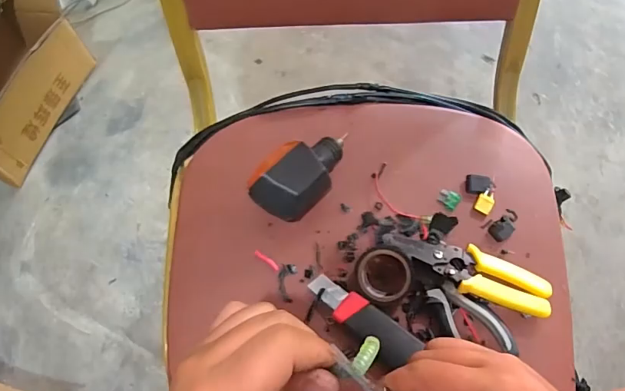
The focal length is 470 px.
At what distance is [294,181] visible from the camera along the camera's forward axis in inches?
15.78

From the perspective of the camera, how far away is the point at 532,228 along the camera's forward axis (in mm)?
424

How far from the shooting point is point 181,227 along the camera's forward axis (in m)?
0.451

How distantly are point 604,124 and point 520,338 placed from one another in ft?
2.787

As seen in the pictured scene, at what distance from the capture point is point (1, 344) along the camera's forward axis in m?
0.866

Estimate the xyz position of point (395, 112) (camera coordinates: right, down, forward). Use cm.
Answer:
(8.5, -8.9, 48.7)

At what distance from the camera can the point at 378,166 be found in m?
0.453

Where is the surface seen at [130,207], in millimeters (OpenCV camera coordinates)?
(-388, 15, 961)

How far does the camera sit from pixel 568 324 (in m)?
0.385

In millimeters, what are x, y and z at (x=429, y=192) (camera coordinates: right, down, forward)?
(111, -5, 443)

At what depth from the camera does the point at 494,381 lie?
0.203 meters

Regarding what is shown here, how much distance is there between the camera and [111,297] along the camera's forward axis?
89.4 centimetres

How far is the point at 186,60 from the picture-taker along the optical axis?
0.500 metres

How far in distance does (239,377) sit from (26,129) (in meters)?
1.039
